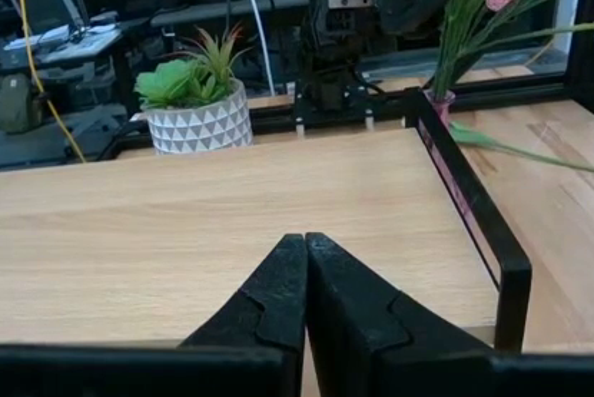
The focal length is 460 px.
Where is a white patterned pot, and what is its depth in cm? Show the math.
Position in the image: (209, 128)
Edges: (149, 127), (247, 111)
Span in pixels = √((247 − 149)² + (127 − 111)²) = 99 px
True span ≈ 12.7 cm
Distance = focal length × true span ÷ span in pixels = 460 × 12.7 ÷ 99 = 59.0 cm
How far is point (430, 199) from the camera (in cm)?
27.4
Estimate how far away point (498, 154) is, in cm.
59.3
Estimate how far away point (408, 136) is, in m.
0.347
